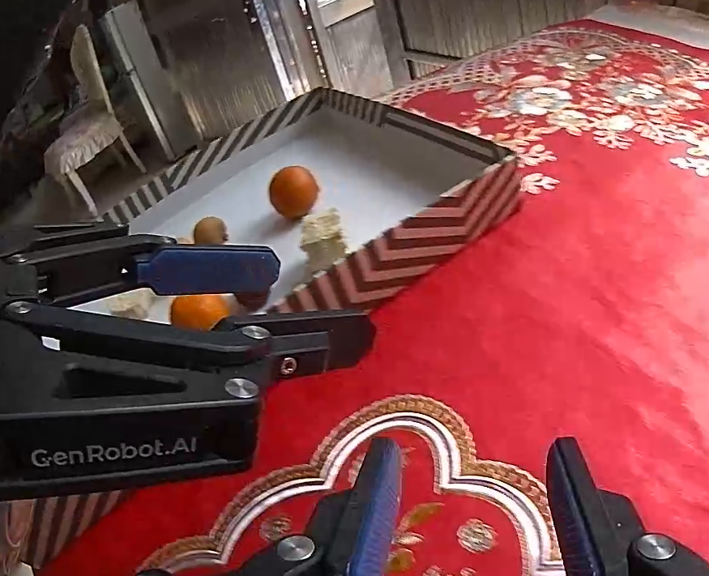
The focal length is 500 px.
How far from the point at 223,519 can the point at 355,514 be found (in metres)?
0.12

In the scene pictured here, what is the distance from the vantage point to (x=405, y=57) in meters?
1.23

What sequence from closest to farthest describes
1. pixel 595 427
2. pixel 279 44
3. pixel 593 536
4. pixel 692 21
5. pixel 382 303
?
pixel 593 536, pixel 595 427, pixel 382 303, pixel 692 21, pixel 279 44

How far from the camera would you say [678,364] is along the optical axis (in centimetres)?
16.7

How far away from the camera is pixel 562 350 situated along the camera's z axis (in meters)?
0.19

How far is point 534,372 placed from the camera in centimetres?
18.9

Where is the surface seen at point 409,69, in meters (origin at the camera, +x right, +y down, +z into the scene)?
(0.124, -0.586, 1.245)

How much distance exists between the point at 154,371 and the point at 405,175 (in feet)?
0.82

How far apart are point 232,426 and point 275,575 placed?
0.03 meters

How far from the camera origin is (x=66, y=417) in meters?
0.07

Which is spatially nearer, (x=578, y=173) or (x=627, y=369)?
(x=627, y=369)

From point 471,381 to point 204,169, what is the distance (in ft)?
0.95

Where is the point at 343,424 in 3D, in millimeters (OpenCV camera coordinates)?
(-6, 55, 200)

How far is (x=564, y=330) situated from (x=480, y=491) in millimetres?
80

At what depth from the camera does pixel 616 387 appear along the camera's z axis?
0.17 m

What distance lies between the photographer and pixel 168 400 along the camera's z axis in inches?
3.47

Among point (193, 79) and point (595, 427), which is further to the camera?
point (193, 79)

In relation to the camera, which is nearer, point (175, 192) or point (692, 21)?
point (175, 192)

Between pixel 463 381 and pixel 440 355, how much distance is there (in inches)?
0.70

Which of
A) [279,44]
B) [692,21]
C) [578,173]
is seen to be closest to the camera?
[578,173]

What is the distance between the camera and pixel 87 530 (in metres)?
0.20

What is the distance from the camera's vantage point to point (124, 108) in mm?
2699

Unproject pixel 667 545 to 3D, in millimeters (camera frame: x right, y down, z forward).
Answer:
(51, 43, 63)
